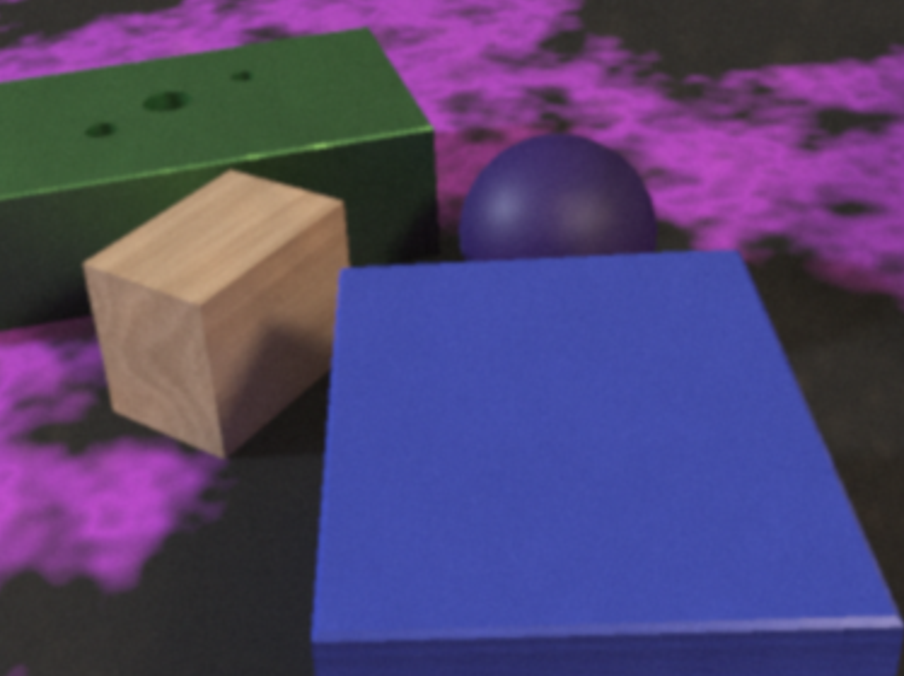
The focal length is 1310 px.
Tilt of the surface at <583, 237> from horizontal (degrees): 65 degrees
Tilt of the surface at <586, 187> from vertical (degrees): 53 degrees
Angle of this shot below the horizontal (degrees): 34 degrees
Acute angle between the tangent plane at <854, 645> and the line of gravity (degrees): 0 degrees
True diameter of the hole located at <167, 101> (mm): 12mm
